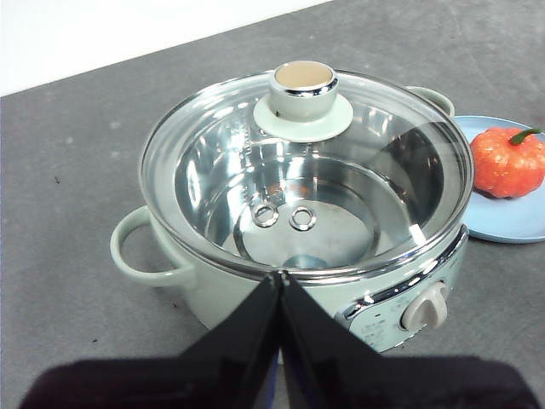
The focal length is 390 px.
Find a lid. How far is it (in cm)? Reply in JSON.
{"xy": [258, 176], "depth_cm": 35.0}
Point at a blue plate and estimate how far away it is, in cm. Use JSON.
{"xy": [500, 221], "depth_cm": 40.8}
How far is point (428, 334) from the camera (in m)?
0.34
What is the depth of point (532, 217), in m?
0.41
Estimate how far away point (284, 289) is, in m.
0.11
